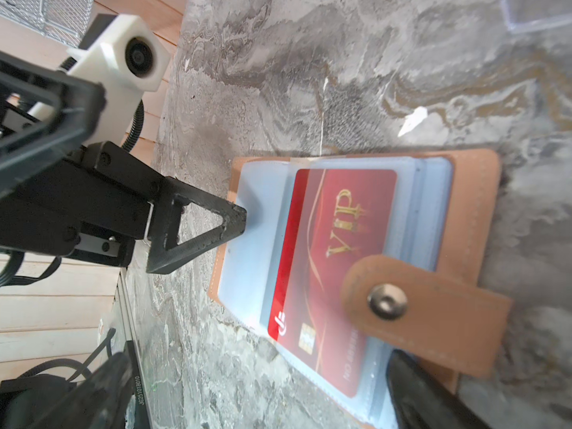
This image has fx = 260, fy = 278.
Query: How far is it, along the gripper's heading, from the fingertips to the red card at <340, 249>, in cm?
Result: 3.5 cm
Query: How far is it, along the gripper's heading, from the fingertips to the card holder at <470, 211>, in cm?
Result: 1.5 cm
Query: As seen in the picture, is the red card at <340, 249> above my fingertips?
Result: Yes
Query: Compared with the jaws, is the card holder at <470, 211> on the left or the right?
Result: Right
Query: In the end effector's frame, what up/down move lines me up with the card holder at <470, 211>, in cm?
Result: 5.1 cm up
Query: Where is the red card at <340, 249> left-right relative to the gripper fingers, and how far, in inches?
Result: 1.3 in right
